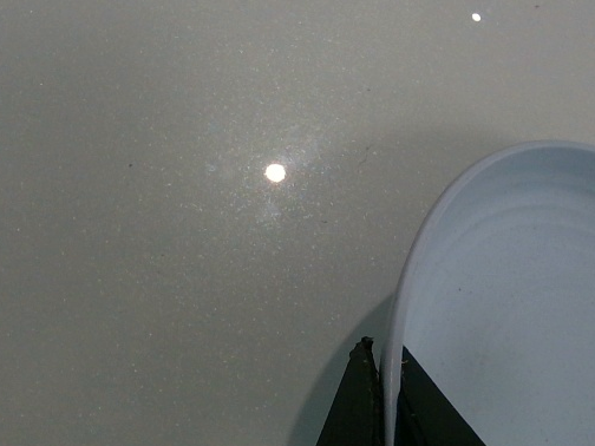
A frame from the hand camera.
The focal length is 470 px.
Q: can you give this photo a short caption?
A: gripper at the rim of a dish
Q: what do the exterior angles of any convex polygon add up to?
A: they always add up to 360 degrees, taking one at each vertex.
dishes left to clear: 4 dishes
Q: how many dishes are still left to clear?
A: 4 dishes
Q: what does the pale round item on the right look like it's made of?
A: plastic or glazed ceramic
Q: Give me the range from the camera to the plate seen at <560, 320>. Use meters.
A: 0.140
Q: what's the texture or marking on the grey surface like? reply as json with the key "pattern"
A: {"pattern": "fine speckles"}
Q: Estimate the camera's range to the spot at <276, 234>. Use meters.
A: 0.154
